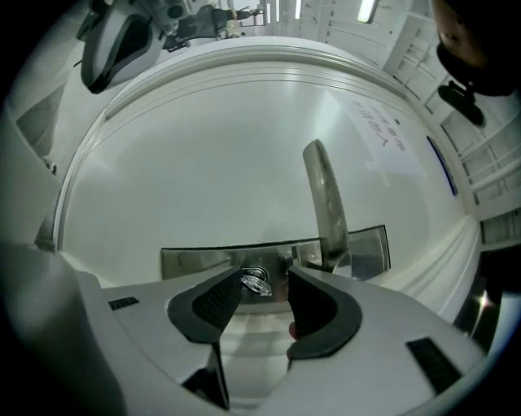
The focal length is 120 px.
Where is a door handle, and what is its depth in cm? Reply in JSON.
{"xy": [324, 199], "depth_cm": 9.4}
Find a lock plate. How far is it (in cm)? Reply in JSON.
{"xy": [196, 261], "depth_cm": 13.8}
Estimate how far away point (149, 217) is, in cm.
16.3
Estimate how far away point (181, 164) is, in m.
0.19
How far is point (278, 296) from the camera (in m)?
0.12
